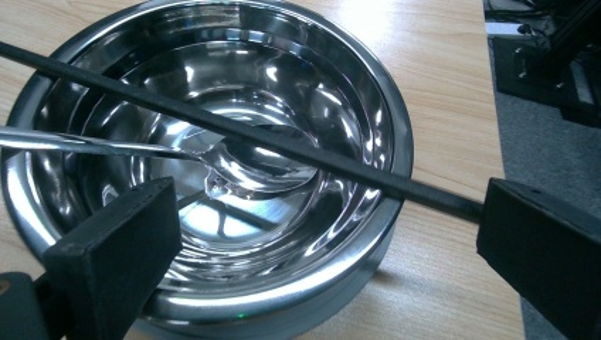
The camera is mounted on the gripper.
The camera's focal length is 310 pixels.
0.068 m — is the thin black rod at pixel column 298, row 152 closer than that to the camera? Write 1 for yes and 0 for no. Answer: 0
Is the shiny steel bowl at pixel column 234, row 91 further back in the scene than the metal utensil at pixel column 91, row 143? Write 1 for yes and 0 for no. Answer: 1
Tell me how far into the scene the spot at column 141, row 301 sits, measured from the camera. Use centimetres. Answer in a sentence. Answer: Seen from the camera, the spot at column 141, row 301 lies at a depth of 6.6 cm.
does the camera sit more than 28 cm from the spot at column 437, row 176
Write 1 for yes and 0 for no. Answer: 0
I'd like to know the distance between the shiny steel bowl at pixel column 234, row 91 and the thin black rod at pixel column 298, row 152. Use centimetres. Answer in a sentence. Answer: The shiny steel bowl at pixel column 234, row 91 and the thin black rod at pixel column 298, row 152 sit about 8.3 cm from each other.
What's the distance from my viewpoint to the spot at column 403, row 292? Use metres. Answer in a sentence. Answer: The spot at column 403, row 292 has a depth from the camera of 0.135 m.
